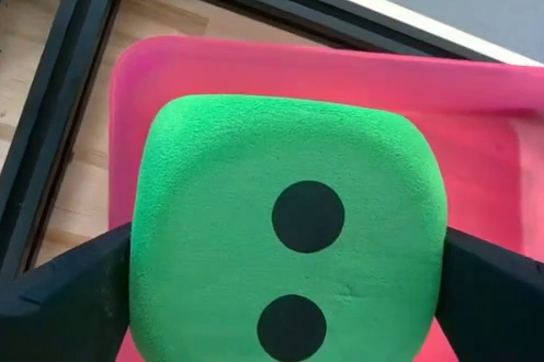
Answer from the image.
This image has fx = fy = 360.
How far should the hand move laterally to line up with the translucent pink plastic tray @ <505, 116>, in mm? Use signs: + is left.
-154
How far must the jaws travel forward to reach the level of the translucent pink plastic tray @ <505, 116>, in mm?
127
